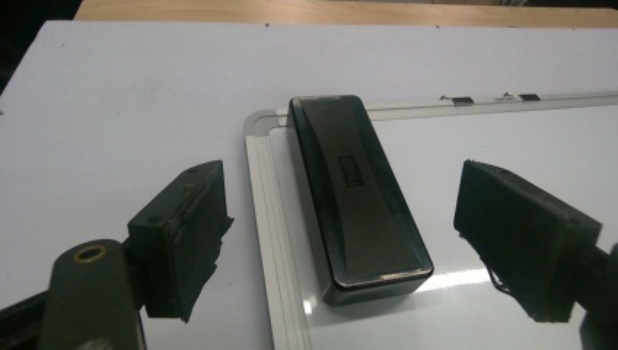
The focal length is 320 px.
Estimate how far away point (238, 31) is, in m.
0.32
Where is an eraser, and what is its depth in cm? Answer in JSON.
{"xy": [353, 193], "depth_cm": 16.5}
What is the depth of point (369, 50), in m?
0.33
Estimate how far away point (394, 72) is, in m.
0.31
